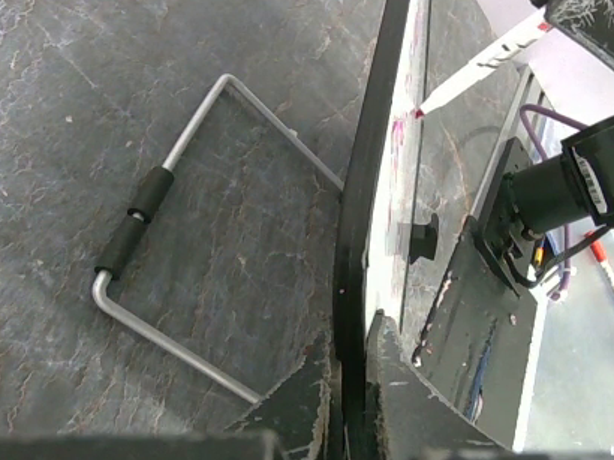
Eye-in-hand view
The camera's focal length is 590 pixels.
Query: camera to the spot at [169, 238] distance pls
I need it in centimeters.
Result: 26.3
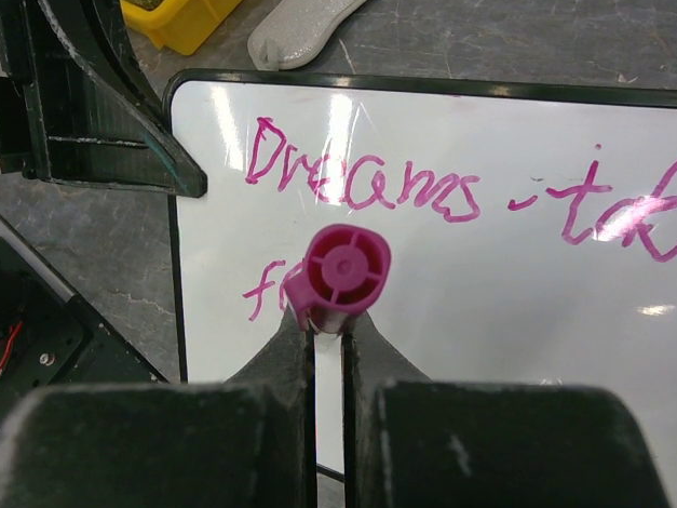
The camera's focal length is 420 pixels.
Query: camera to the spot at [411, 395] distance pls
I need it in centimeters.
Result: 3.8
